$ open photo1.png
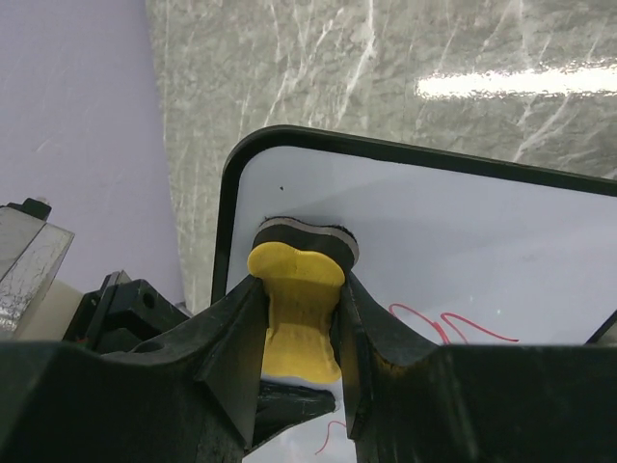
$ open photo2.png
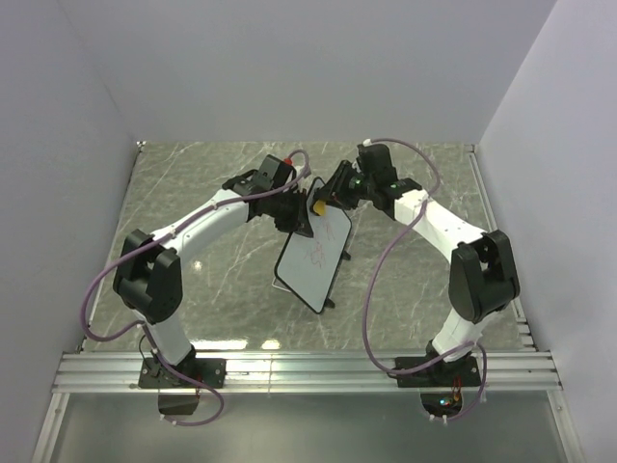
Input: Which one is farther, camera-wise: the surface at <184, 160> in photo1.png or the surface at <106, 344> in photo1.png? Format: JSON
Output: {"value": "surface at <184, 160> in photo1.png"}
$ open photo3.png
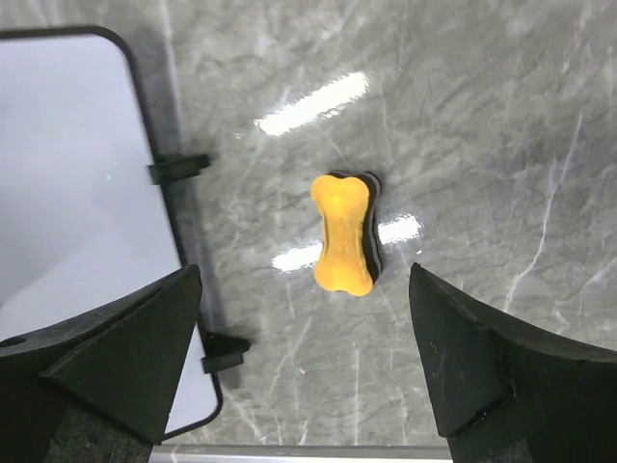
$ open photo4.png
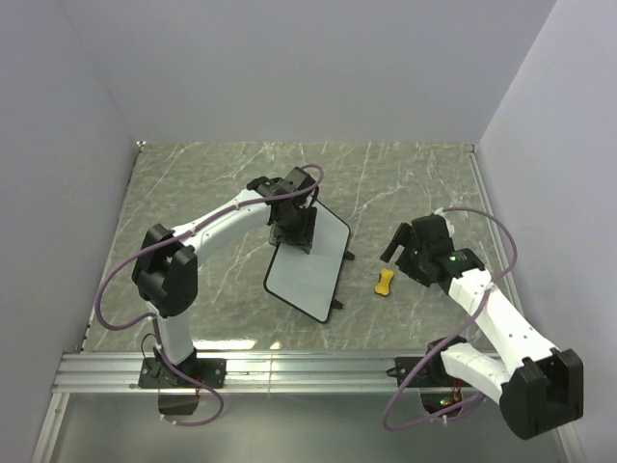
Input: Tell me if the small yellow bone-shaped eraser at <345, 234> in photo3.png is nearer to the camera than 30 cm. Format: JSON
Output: {"value": true}
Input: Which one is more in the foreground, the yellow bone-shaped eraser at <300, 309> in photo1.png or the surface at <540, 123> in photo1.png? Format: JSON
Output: {"value": "yellow bone-shaped eraser at <300, 309> in photo1.png"}
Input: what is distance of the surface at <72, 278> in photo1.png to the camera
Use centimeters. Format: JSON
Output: {"value_cm": 65.4}
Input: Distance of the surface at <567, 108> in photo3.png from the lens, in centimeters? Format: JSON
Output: {"value_cm": 17.5}
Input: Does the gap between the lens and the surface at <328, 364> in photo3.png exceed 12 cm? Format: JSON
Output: {"value": true}
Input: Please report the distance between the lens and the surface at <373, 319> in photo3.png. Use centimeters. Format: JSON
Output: {"value_cm": 25.3}
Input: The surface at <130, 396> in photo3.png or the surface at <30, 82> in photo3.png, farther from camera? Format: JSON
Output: {"value": "surface at <30, 82> in photo3.png"}
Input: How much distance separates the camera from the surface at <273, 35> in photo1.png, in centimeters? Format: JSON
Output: {"value_cm": 38.3}
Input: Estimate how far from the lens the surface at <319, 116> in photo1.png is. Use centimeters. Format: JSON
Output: {"value_cm": 36.1}
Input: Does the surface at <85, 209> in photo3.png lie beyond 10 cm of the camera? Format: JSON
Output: {"value": true}
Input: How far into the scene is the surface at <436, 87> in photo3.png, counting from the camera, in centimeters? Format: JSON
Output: {"value_cm": 19.2}
